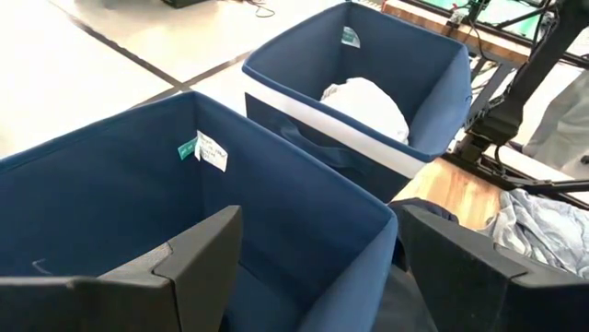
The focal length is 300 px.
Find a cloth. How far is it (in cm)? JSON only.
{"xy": [356, 97], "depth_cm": 52.4}
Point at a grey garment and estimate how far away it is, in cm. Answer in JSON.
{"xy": [538, 226], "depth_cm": 57.6}
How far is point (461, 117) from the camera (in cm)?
39.9
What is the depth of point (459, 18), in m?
1.512
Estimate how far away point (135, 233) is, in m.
0.363
